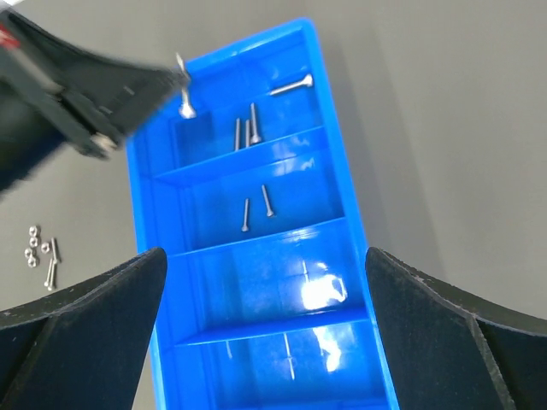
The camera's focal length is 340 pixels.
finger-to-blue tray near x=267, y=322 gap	21.1 cm.
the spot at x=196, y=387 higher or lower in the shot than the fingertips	Lower.
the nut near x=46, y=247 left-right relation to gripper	Left.
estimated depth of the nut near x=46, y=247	44.9 cm.
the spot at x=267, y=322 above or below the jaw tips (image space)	Below.
